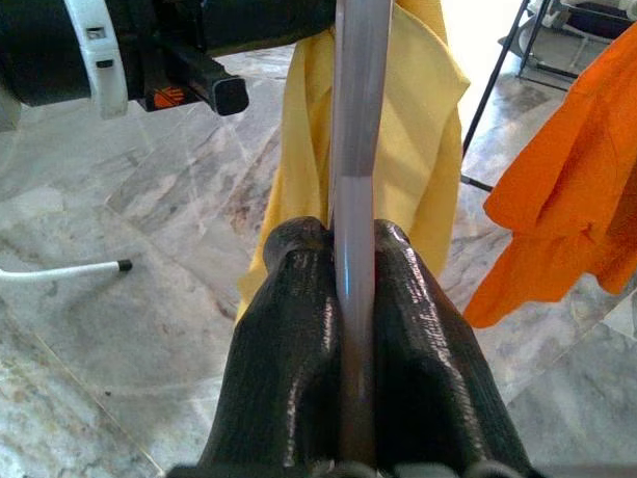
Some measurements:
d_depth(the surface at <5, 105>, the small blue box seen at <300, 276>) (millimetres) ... Small blue box not found
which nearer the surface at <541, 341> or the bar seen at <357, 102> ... bar seen at <357, 102>
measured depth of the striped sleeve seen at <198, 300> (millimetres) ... Not in the image
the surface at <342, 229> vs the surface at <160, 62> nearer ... surface at <342, 229>
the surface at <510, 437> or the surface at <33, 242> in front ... surface at <510, 437>
